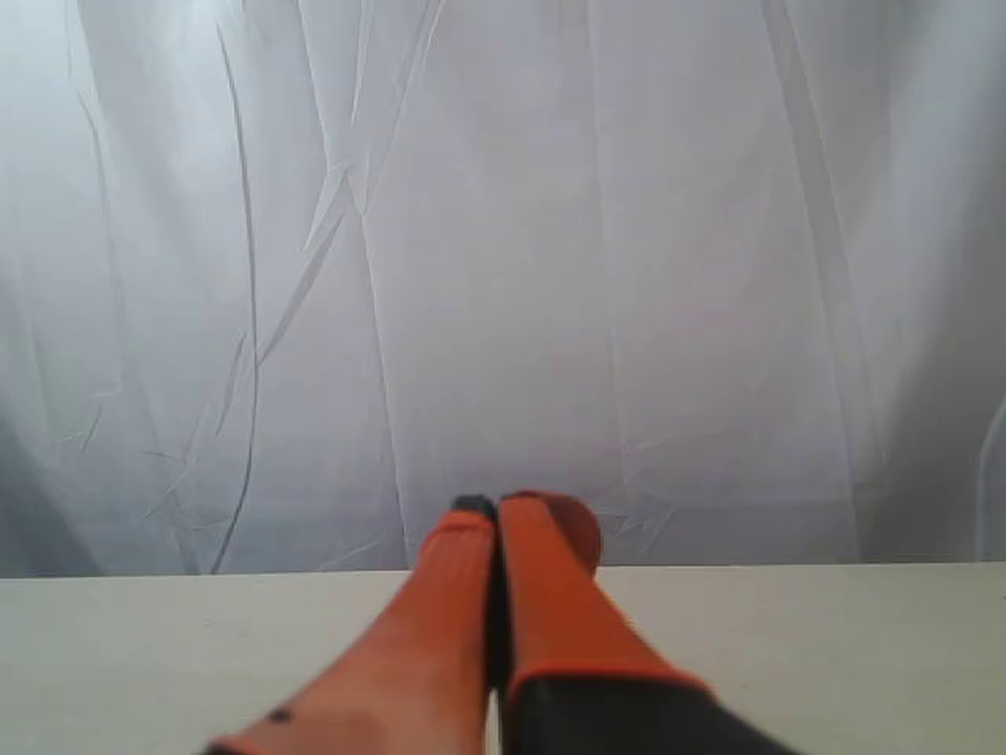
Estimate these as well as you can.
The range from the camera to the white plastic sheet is 85 centimeters.
